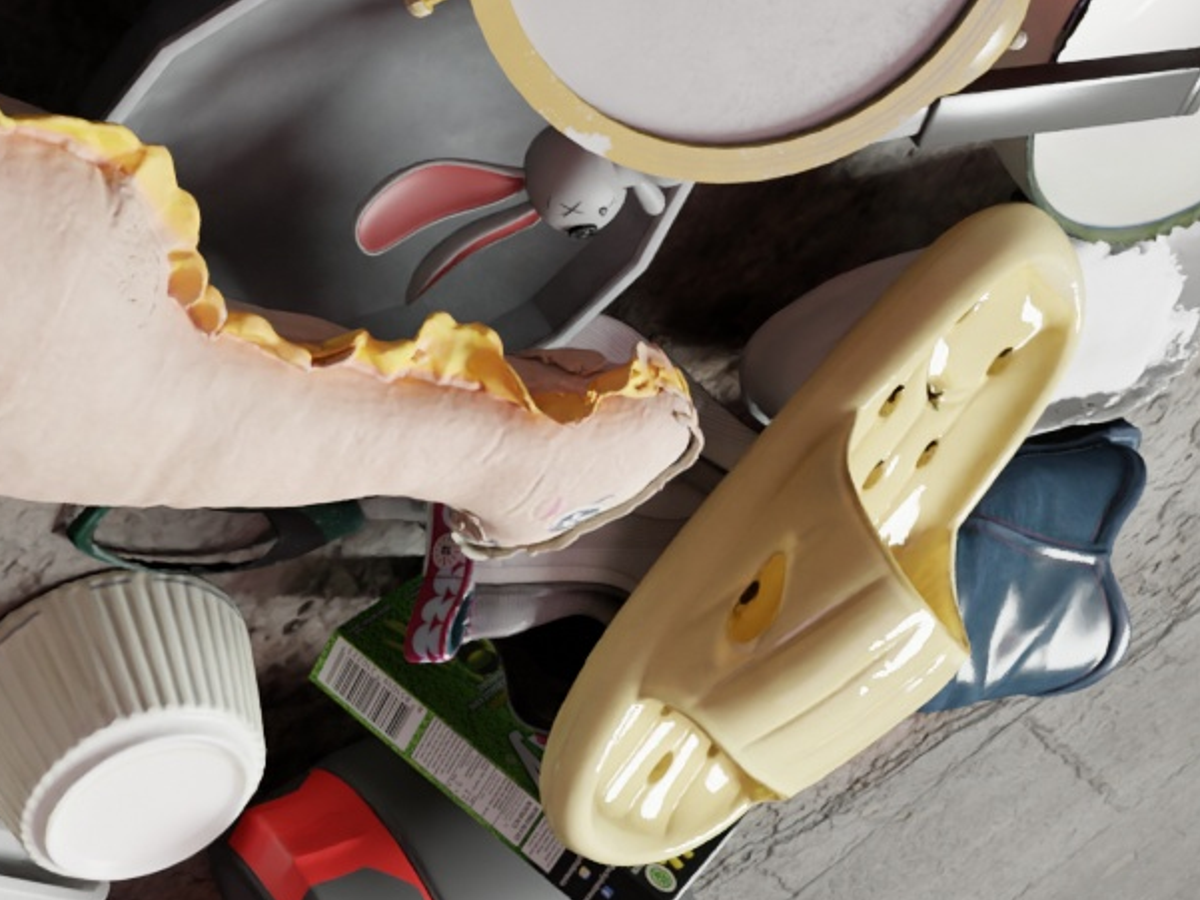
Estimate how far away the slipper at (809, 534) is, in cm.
58.9
